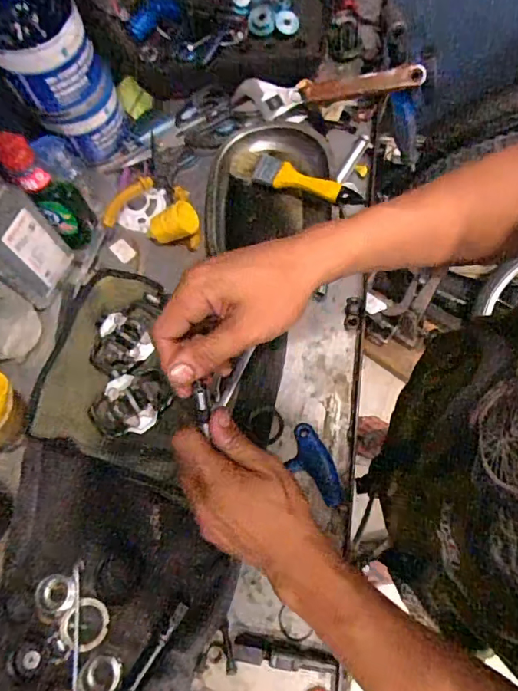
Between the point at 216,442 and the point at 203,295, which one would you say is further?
the point at 216,442

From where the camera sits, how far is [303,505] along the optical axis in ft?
1.224

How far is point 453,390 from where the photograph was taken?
0.423 m

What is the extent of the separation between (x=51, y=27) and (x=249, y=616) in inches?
25.83

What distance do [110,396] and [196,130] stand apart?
0.357 metres

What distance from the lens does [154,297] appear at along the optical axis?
0.580 meters

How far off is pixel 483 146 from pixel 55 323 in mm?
886

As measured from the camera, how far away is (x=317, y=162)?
2.048 feet

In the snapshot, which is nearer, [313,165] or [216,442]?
[216,442]

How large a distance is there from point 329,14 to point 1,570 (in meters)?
0.775

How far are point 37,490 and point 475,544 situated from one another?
0.422 m

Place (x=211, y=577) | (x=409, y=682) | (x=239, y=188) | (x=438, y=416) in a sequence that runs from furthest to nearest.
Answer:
1. (x=239, y=188)
2. (x=211, y=577)
3. (x=438, y=416)
4. (x=409, y=682)

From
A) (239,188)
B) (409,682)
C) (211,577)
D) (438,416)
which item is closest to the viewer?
(409,682)

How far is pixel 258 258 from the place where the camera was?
0.329m

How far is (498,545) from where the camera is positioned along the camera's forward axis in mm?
314

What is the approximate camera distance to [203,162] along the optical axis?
640 millimetres

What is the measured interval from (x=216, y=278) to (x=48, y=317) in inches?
13.74

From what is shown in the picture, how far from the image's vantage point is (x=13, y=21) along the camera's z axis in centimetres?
54.8

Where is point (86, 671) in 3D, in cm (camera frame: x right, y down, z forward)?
(-15.9, 30.2, 47.1)

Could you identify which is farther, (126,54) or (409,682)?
(126,54)

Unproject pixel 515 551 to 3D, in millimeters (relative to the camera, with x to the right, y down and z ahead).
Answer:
(160, 129, 298)

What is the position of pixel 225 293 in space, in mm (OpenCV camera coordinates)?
(-22, -35, 329)

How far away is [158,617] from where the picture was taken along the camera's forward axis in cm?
47.7
